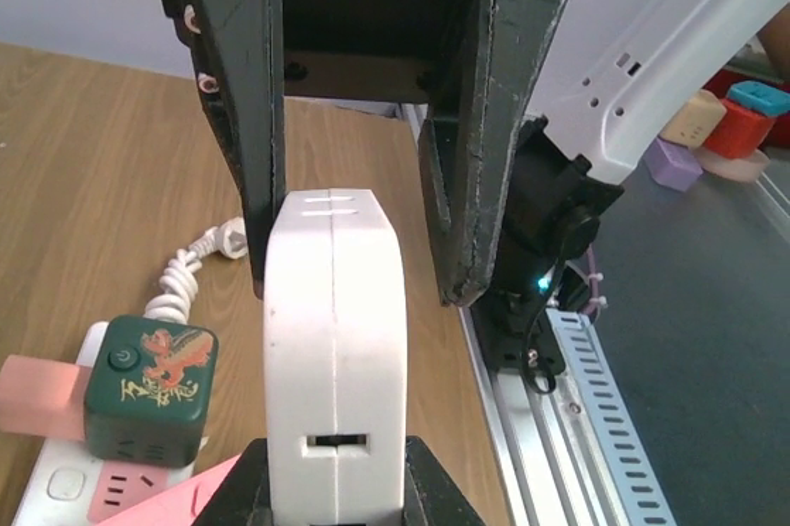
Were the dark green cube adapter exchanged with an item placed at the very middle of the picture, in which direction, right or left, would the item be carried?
left

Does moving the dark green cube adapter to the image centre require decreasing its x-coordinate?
no

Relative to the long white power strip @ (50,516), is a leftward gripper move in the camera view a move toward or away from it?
toward

